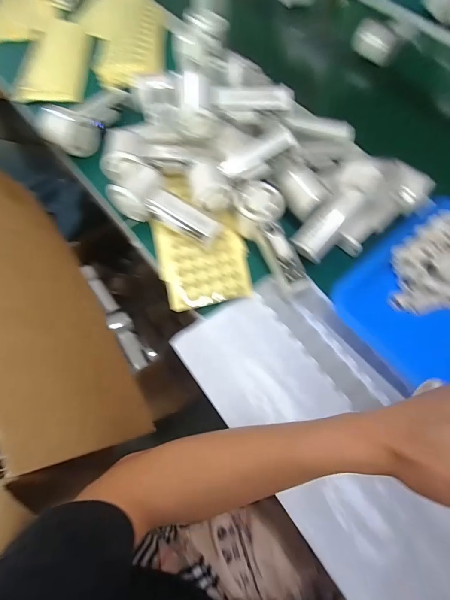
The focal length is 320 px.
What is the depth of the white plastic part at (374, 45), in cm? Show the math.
Edges: (355, 30), (395, 53)
True size ≈ 8.8 cm
Apparent size = √((395 − 355)² + (53 − 30)²) = 46 px
Depth = focal length × true size / apparent size = 320 × 8.8 / 46 = 61.2 cm
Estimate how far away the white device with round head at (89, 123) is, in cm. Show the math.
Edges: (35, 127), (132, 101)
True size ≈ 16.2 cm
Apparent size = √((132 − 35)² + (127 − 101)²) = 100 px
Depth = focal length × true size / apparent size = 320 × 16.2 / 100 = 51.8 cm
